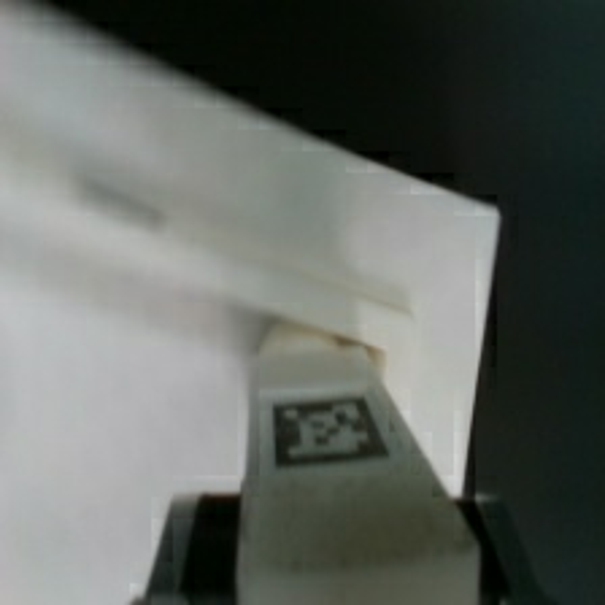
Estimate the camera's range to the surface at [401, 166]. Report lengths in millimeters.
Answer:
about 140 mm
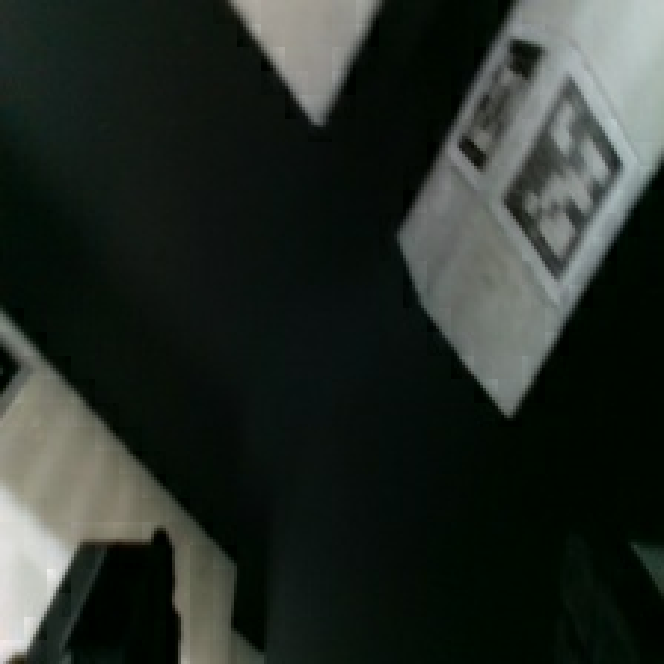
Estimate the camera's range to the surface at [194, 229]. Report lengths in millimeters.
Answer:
about 145 mm
